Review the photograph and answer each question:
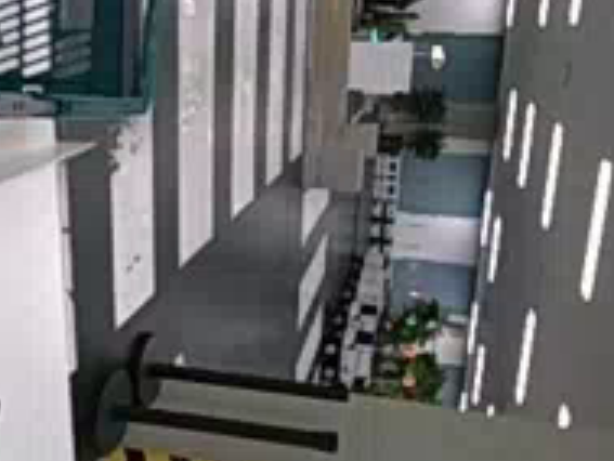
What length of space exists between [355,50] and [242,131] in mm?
4563

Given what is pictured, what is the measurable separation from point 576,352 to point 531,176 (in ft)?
12.624

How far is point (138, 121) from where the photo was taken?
2697mm

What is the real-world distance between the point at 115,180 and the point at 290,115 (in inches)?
134.43

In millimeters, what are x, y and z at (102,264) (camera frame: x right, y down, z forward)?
(-748, 124, 2511)

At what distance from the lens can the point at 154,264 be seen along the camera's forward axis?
3037 mm

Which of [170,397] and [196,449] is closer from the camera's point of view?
[196,449]

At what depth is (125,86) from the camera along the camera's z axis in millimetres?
442

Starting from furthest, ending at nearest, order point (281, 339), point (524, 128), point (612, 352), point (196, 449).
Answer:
point (524, 128) > point (281, 339) > point (612, 352) > point (196, 449)

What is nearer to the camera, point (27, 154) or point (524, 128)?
point (27, 154)

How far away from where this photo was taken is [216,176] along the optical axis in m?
3.849

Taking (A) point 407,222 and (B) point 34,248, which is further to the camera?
(A) point 407,222

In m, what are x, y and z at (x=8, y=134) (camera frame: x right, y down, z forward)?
(-0.257, -0.082, 0.583)

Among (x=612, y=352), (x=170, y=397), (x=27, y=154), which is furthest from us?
(x=612, y=352)

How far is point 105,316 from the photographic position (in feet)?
8.452

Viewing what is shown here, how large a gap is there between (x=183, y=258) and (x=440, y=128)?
10.427 metres

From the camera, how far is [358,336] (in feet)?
32.808

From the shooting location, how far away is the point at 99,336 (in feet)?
8.364

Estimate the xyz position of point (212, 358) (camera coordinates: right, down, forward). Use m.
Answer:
(-0.570, 0.765, 4.175)

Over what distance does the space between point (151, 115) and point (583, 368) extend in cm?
491.8

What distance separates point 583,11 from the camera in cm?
772.0

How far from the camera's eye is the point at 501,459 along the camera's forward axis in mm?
2915

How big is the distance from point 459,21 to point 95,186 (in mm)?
11459
